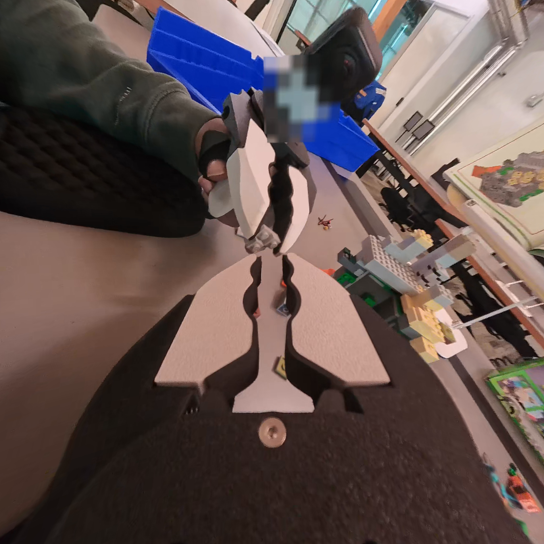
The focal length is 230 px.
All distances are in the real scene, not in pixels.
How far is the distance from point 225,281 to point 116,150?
0.230 m

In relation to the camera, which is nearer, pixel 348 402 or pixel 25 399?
pixel 348 402

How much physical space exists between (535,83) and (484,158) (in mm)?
5219

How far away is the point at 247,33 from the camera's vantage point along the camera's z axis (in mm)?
1000

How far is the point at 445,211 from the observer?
5.522 feet

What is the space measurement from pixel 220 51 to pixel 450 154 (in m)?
5.186

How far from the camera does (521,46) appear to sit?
339.8cm

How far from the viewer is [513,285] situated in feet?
4.478

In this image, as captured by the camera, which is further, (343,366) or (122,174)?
(122,174)

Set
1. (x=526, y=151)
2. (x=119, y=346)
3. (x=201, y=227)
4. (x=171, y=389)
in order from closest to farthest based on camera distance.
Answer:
(x=171, y=389) → (x=119, y=346) → (x=201, y=227) → (x=526, y=151)

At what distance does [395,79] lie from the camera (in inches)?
175.64

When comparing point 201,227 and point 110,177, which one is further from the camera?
point 201,227

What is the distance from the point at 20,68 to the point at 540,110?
18.170ft

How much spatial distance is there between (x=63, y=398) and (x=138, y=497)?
0.433ft

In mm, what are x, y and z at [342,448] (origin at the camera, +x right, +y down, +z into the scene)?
(15, 36, 47)

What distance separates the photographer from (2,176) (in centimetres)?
16.1

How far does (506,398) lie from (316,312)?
1.769ft

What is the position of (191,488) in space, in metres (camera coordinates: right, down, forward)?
(-0.015, 0.040, 0.042)

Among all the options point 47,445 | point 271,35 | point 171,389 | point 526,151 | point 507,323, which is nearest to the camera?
point 171,389

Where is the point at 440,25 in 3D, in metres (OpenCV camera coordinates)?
(2.898, -4.224, 3.923)

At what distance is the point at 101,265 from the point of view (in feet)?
0.594

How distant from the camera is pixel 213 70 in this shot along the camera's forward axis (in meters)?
0.453

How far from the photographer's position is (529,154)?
1.247 feet
